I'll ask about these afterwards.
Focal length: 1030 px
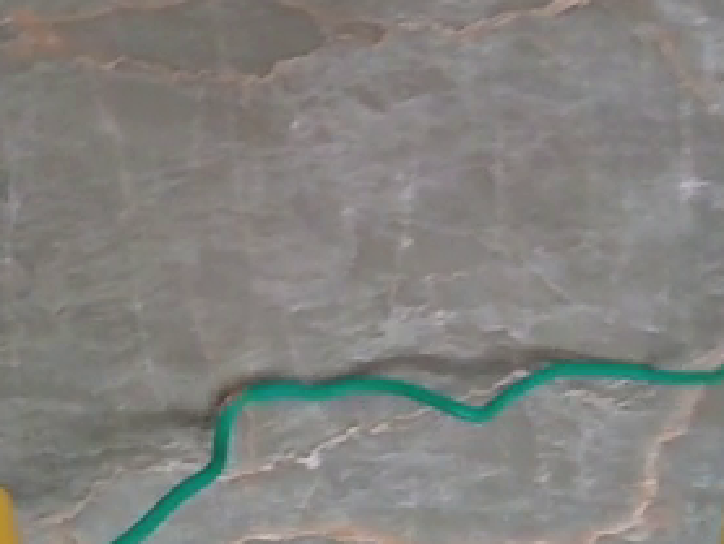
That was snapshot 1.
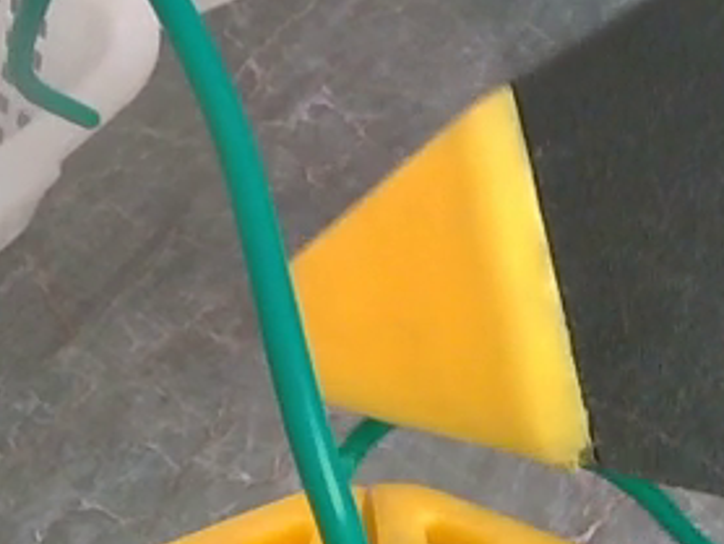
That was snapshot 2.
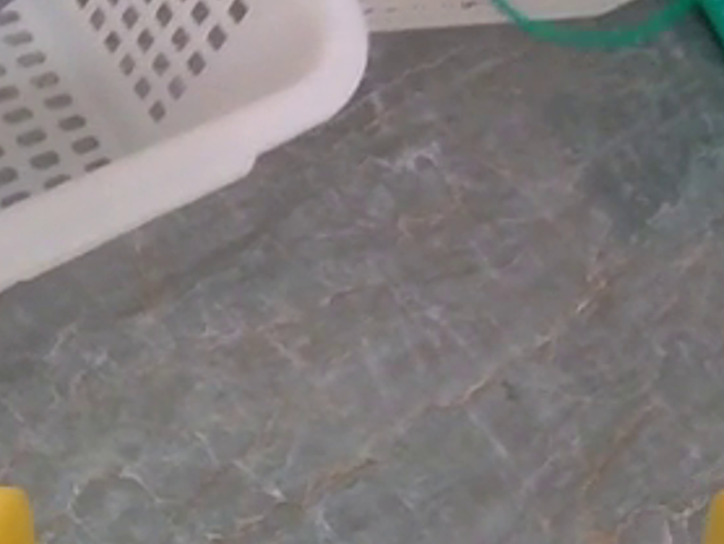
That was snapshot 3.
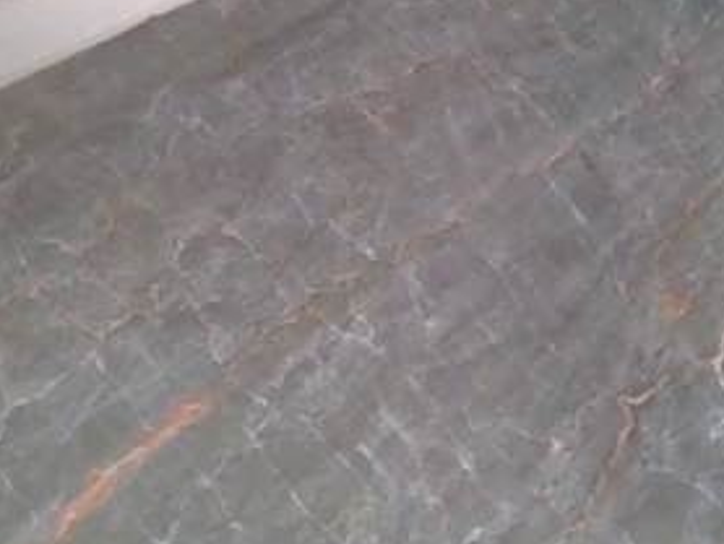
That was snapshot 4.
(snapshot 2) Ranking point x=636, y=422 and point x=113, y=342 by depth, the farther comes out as point x=113, y=342.
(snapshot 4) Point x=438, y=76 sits 37.1cm from the camera.
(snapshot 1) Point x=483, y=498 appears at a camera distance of 22.3cm.
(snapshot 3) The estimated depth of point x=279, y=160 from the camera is 39.3cm.
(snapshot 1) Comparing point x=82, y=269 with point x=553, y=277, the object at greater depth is point x=553, y=277.
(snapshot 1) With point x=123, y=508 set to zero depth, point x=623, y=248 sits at 3.9cm.
